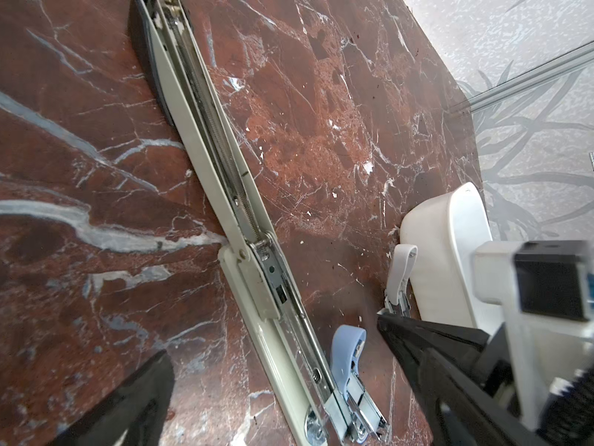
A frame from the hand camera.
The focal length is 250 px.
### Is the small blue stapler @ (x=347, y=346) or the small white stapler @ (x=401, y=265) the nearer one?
the small blue stapler

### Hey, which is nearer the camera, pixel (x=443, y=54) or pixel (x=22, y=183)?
pixel (x=22, y=183)

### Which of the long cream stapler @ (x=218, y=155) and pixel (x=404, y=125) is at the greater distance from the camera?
pixel (x=404, y=125)

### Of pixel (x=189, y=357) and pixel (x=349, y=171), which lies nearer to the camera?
pixel (x=189, y=357)

